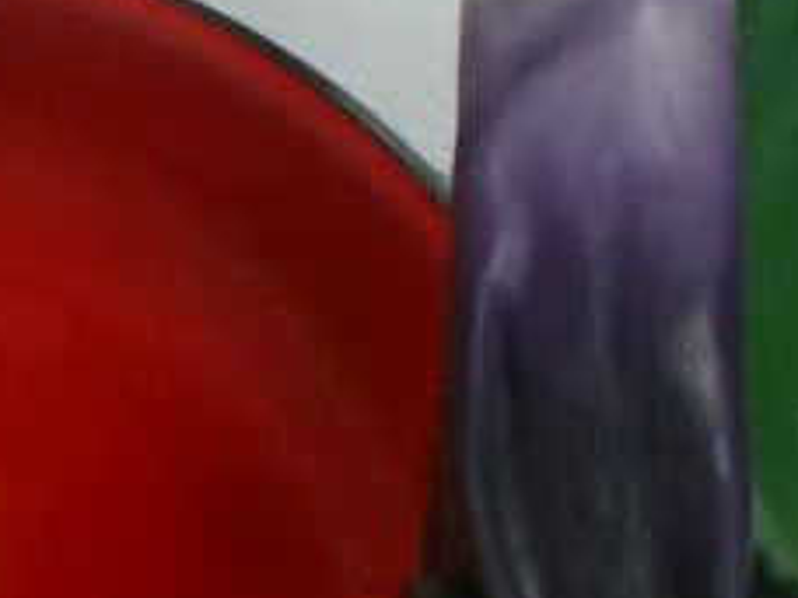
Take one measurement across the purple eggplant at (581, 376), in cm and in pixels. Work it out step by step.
Real size ≈ 2.4 cm
Opposite edges: (445, 385), (738, 366)
Apparent size = sqrt((738 - 445)^2 + (385 - 366)^2) = 294 px
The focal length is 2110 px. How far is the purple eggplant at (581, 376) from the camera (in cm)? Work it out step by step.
Depth = focal length * real size / apparent size = 2110 * 2.4 / 294 = 17.2 cm
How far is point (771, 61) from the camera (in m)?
0.33
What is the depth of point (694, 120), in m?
0.17
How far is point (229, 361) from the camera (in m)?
0.32
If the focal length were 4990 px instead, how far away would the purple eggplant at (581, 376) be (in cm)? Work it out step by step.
Depth = focal length * real size / apparent size = 4990 * 2.4 / 294 = 40.7 cm
